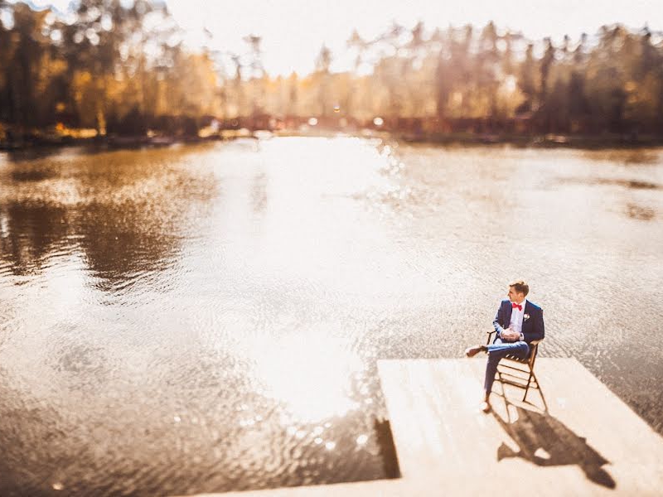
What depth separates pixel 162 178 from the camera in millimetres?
28078

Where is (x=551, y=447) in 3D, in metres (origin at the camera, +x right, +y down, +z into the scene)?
(2.28, 2.07, 5.13)

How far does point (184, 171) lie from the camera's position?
3176cm

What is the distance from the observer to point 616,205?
2112cm

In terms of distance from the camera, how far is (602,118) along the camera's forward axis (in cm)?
7007

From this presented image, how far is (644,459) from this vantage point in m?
4.88

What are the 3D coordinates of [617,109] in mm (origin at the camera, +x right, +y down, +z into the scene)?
(40280, -19584, 69444)

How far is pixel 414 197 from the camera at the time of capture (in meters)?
22.4

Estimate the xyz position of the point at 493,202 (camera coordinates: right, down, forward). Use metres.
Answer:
(6.84, -1.94, 20.96)

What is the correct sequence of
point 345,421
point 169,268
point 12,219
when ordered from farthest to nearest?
point 12,219
point 169,268
point 345,421

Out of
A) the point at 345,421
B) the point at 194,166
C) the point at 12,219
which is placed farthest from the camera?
the point at 194,166

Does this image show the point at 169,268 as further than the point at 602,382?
Yes

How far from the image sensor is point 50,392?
21.8 feet

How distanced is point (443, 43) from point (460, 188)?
194 ft

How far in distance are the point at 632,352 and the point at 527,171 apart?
2751cm

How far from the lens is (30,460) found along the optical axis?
5378mm

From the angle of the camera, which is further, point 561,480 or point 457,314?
point 457,314

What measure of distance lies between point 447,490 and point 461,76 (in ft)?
259

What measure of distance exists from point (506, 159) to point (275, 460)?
4023 cm

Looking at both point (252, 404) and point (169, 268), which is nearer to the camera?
point (252, 404)

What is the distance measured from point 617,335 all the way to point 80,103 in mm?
63091

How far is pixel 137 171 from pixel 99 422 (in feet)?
90.5

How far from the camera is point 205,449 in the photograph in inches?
217
